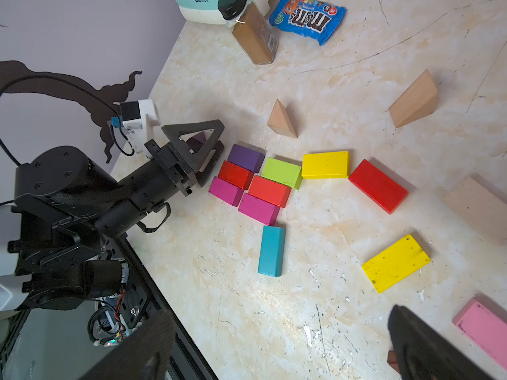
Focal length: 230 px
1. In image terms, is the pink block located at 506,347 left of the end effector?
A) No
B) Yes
A
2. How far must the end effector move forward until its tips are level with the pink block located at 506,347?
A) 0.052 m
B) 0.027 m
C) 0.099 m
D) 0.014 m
A
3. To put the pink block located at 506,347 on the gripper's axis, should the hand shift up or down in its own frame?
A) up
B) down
B
